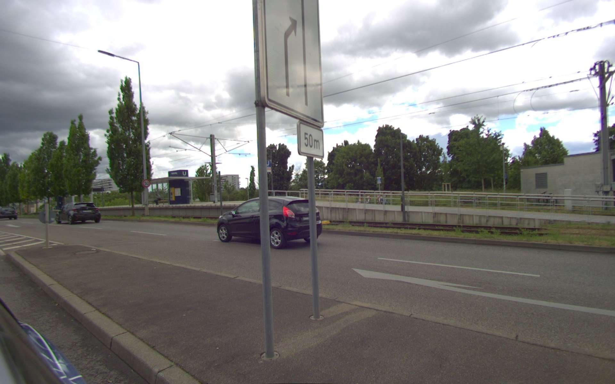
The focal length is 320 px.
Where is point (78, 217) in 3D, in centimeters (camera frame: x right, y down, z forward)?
(-1422, 162, 2032)

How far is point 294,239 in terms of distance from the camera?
847cm

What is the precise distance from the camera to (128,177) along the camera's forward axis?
80.0 feet

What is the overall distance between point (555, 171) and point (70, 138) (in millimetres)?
44099

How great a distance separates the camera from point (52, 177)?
113ft

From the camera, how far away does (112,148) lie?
24527 mm

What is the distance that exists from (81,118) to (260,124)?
123 ft

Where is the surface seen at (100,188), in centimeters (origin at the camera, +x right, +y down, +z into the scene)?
(-3338, -40, 5269)

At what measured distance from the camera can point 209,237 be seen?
12.0m

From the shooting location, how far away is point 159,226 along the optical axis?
1733 cm

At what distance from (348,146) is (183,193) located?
2184 cm

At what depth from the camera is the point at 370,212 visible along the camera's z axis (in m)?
18.5

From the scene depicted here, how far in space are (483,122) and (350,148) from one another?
1701cm

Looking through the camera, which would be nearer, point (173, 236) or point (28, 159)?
point (173, 236)

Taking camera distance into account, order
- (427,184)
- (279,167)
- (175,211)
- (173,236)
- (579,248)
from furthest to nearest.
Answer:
(279,167) → (427,184) → (175,211) → (173,236) → (579,248)

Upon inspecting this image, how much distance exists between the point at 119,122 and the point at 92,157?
431 inches

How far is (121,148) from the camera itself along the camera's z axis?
24.2 meters

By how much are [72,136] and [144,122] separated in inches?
447

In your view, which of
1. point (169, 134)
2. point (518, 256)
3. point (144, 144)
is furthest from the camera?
point (169, 134)

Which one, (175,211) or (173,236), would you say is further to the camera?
(175,211)

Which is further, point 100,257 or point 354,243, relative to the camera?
point 354,243

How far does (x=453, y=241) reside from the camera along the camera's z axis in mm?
9447

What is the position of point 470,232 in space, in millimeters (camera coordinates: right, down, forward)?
(6004, 1453, 11469)
